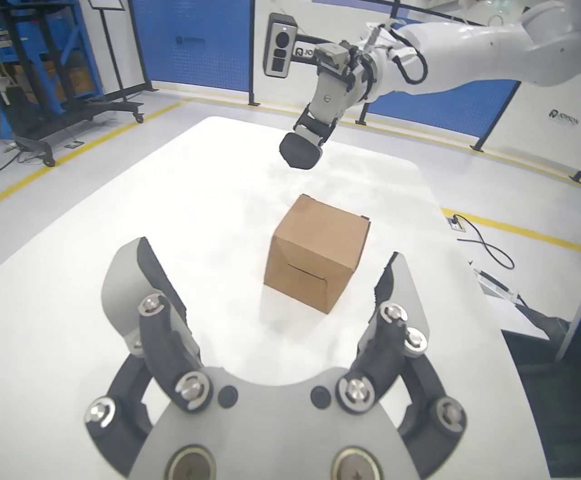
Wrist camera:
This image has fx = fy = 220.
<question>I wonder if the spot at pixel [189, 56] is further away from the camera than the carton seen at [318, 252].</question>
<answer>yep</answer>
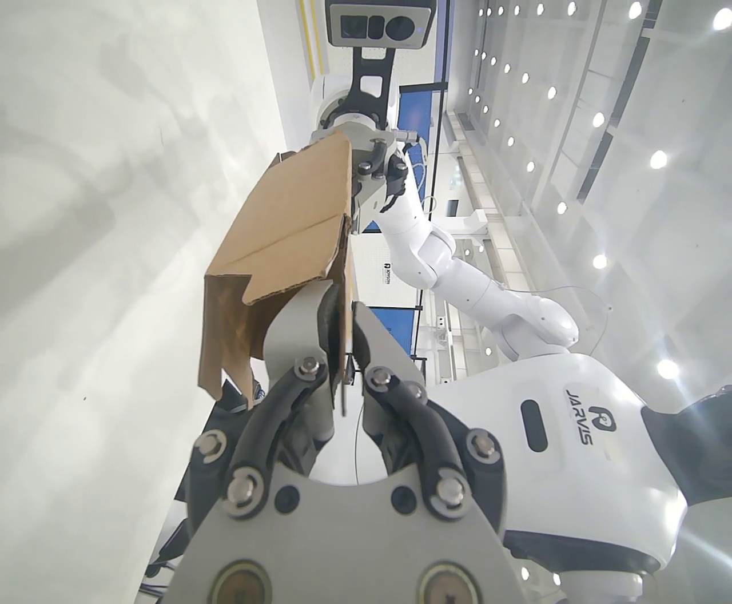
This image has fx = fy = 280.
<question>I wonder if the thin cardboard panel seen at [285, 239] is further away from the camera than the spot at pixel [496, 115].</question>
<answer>nope</answer>
